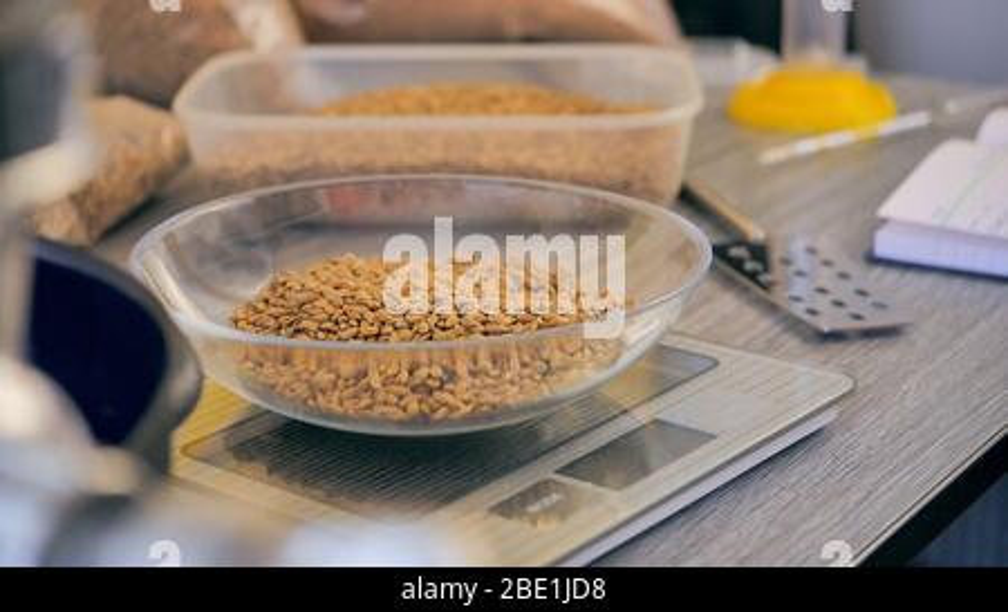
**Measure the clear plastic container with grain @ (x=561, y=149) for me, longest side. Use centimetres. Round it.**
24 cm

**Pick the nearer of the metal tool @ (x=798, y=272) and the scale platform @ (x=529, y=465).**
The scale platform

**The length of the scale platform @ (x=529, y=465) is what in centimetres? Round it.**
23 cm

